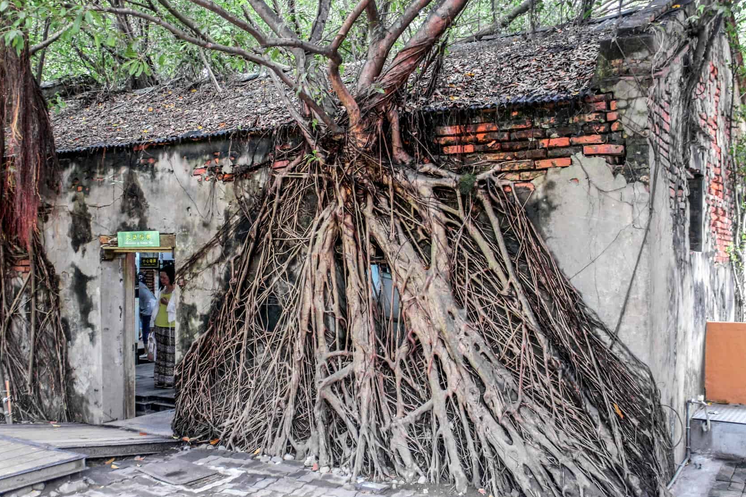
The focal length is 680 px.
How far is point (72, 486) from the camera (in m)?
5.086
